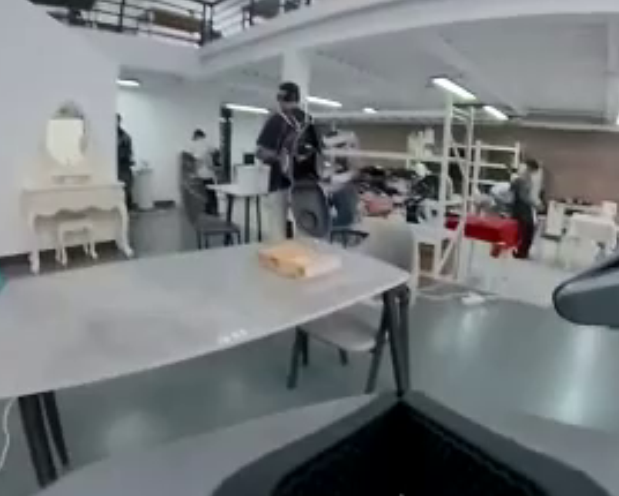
| the spot at pixel (x=409, y=54) vs the spot at pixel (x=361, y=31) farther | the spot at pixel (x=409, y=54) |
| viewer distance to the spot at pixel (x=151, y=298) | 3.1ft |
| table pixel | (x=167, y=310) |
